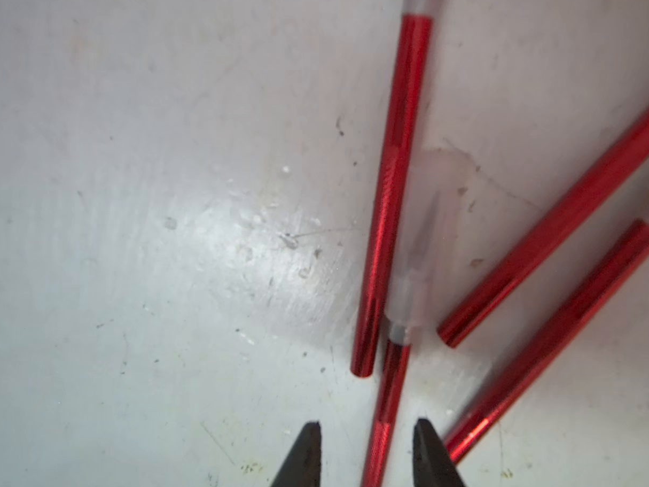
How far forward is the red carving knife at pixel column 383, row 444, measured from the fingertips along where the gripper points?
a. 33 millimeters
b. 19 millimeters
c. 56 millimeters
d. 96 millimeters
b
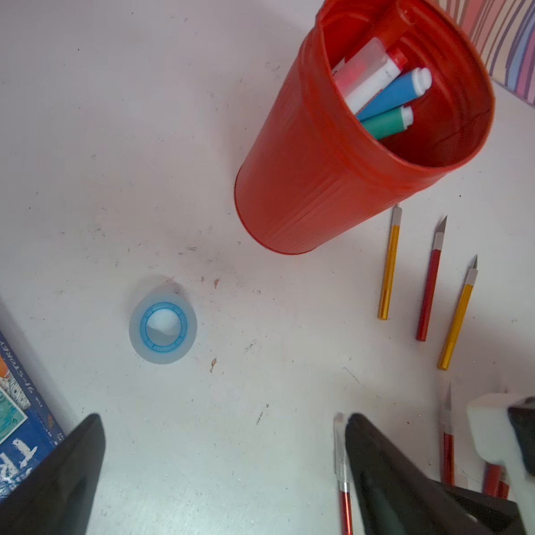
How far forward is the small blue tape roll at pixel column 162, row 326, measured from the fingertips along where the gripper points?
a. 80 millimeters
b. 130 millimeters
b
